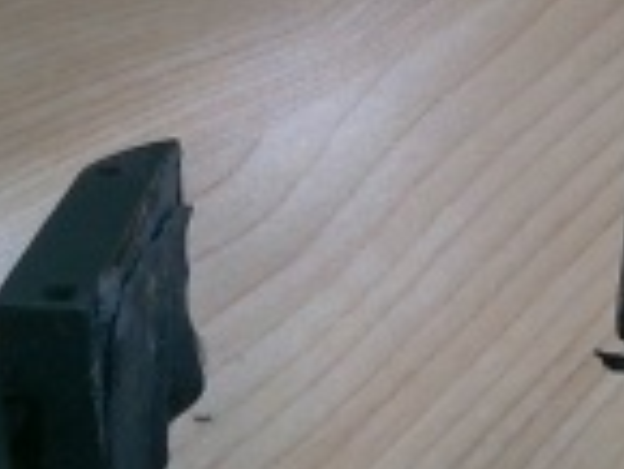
pixel (578, 354) to pixel (350, 277) dist (inches) ... 2
pixel (578, 354) depth value (inches) ... 7
pixel (501, 281) depth from viewpoint (inches) ... 7
pixel (264, 83) camera range (inches) ... 7
pixel (574, 402) camera distance (inches) ... 7
